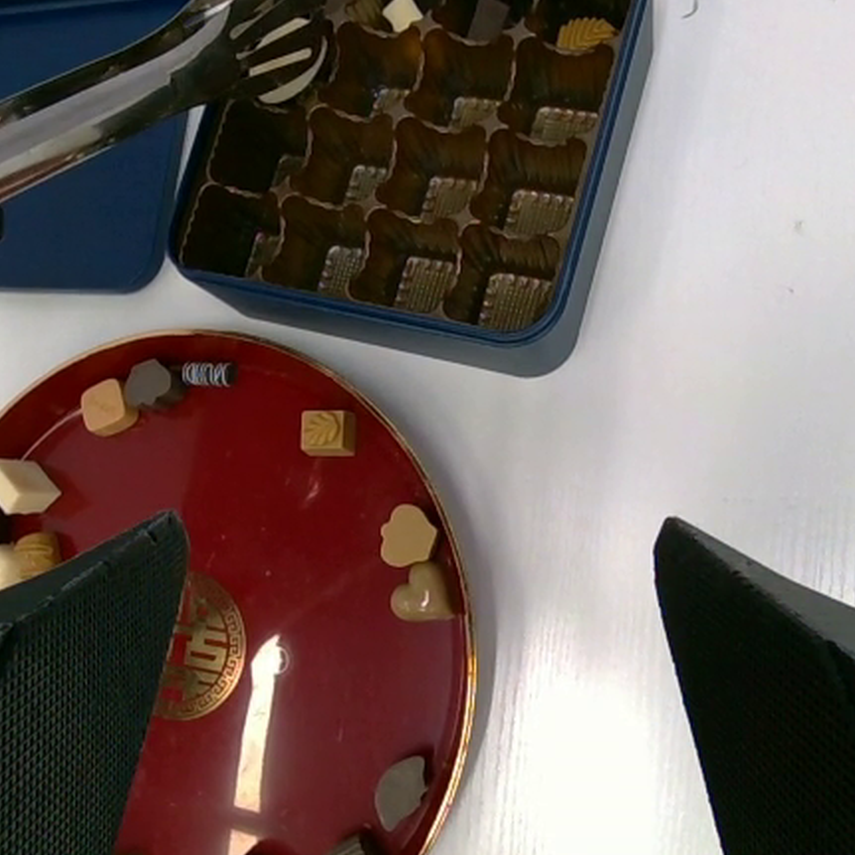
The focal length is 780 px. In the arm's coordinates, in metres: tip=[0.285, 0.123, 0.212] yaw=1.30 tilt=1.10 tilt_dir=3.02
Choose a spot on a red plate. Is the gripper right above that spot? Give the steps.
Red plate: at (342, 689)
Spot straight below the gripper: (555, 570)
Gap right in the image ≈ -0.095 m
Gap up in the image ≈ -0.052 m
Image right, in the arm's axes = (cos(yaw), sin(yaw)) = (cos(1.30), sin(1.30)) = (0.267, 0.964)
Image up, in the arm's axes = (-sin(yaw), cos(yaw)) = (-0.964, 0.267)
Move = gap right × image right + gap up × image up = -0.095 × (0.267, 0.964) + (-0.052) × (-0.964, 0.267) = (0.025, -0.105) m
Target = tip + move = (0.285, 0.123) + (0.025, -0.105) = (0.310, 0.018) m
Length of the move = √(0.025² + (-0.105)²) = 0.108 m
Lined up (within 0.02 m)? 0.108 ≥ 0.02, so no
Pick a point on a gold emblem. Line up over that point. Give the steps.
Gold emblem: at (211, 643)
Spot straight below the gripper: (555, 570)
Gap right in the image ≈ -0.163 m
Gap up in the image ≈ -0.034 m
Image right, in the arm's axes = (cos(yaw), sin(yaw)) = (cos(1.30), sin(1.30)) = (0.267, 0.964)
Image up, in the arm's axes = (-sin(yaw), cos(yaw)) = (-0.964, 0.267)
Move = gap right × image right + gap up × image up = -0.163 × (0.267, 0.964) + (-0.034) × (-0.964, 0.267) = (-0.011, -0.166) m
Target = tip + move = (0.285, 0.123) + (-0.011, -0.166) = (0.274, -0.043) m
Length of the move = √((-0.011)² + (-0.166)²) = 0.166 m
Lined up to begin with (within 0.02 m)? 0.166 ≥ 0.02, so no
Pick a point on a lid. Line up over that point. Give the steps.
Lid: at (86, 231)
Spot straight below the gripper: (555, 570)
Gap right in the image ≈ -0.256 m
Gap up in the image ≈ 0.189 m
Image right, in the arm's axes = (cos(yaw), sin(yaw)) = (cos(1.30), sin(1.30)) = (0.267, 0.964)
Image up, in the arm's axes = (-sin(yaw), cos(yaw)) = (-0.964, 0.267)
Move = gap right × image right + gap up × image up = -0.256 × (0.267, 0.964) + 0.189 × (-0.964, 0.267) = (-0.251, -0.196) m
Target = tip + move = (0.285, 0.123) + (-0.251, -0.196) = (0.034, -0.073) m
Length of the move = √((-0.251)² + (-0.196)²) = 0.318 m
Lined up to begin with (within 0.02 m)? 0.318 ≥ 0.02, so no
